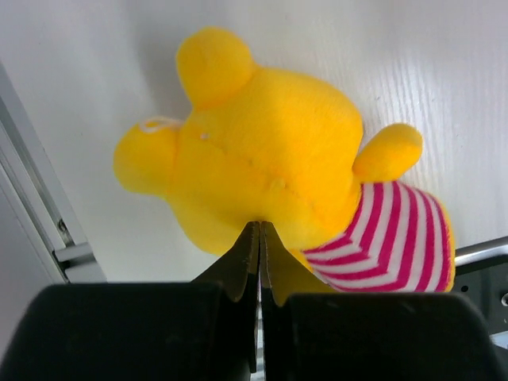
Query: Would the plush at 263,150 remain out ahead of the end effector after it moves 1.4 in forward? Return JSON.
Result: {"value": false}
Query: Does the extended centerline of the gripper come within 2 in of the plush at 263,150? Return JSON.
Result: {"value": true}
